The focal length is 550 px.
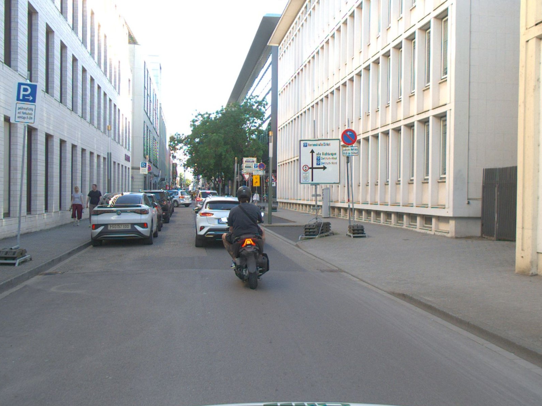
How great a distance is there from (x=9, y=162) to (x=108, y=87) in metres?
20.7

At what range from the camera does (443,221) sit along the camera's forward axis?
18491mm

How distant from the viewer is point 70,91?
2559cm

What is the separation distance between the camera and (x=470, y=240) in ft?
53.7

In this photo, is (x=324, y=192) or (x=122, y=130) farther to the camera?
(x=122, y=130)

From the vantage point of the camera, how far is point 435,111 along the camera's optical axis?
18.5 metres

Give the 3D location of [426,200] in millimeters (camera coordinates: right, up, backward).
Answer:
(5635, 105, -19714)

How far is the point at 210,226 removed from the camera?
15.8m

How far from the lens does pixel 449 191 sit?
1748 cm

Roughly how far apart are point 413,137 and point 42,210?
1446cm

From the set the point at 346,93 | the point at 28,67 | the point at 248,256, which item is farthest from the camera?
the point at 346,93

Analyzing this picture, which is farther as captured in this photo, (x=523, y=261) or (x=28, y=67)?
(x=28, y=67)

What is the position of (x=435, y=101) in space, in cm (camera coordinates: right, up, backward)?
(566, 332, -1869)

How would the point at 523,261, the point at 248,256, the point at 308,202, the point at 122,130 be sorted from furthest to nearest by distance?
the point at 122,130 → the point at 308,202 → the point at 523,261 → the point at 248,256

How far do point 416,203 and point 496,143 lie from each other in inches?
147

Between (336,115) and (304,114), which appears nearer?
(336,115)

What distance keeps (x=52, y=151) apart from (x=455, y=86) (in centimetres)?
1591

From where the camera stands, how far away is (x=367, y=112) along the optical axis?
26.4 meters

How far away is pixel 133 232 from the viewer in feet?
53.8

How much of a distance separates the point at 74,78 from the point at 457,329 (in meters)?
25.0

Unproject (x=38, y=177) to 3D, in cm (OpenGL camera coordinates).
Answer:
(-862, 89, -2036)

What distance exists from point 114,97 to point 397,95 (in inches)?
971

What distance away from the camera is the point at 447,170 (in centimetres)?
1756
